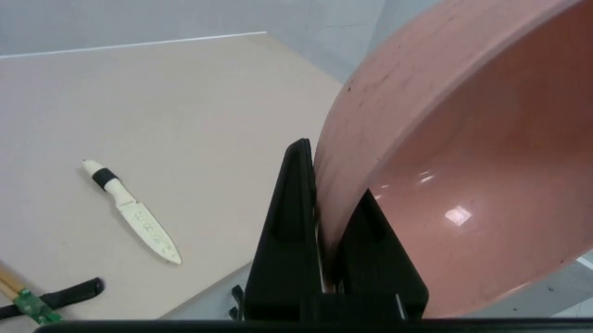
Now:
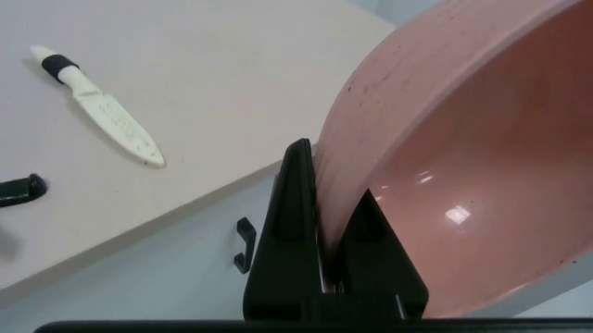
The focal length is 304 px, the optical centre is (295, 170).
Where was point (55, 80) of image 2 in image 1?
[101, 189]
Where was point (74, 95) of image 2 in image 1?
[117, 205]
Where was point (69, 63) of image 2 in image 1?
[113, 176]
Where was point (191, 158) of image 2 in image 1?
[199, 255]
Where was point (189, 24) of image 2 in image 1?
[197, 118]
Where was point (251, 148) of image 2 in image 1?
[242, 244]
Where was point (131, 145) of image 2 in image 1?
[158, 248]
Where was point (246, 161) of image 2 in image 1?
[238, 256]
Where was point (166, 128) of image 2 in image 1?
[181, 229]
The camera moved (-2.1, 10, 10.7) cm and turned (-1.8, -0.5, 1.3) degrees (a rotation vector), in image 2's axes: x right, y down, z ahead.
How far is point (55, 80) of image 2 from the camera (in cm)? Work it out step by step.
In image 1: (101, 189)
Lens distortion: small
Without the rotation = (101, 189) rotated by (1.8, 0.5, -1.3) degrees = (105, 184)
Disparity in y = 184 - 80 = 104 px
Pixels from centre = 184 - 170 = 14 px
Depth = (focal length * move down - pixels from centre * move ahead) / disparity = (304 * 10 - 14 * 10.7) / 104 = (3040 - 149.8) / 104 = 2890.2 / 104 = 27.8 cm
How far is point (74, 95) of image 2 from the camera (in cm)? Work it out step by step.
In image 1: (117, 205)
Lens distortion: small
Without the rotation = (117, 205) rotated by (1.8, 0.5, -1.3) degrees = (122, 199)
Disparity in y = 199 - 95 = 104 px
Pixels from centre = 199 - 170 = 29 px
Depth = (focal length * move down - pixels from centre * move ahead) / disparity = (304 * 10 - 29 * 10.7) / 104 = (3040 - 310.3) / 104 = 2729.7 / 104 = 26.2 cm
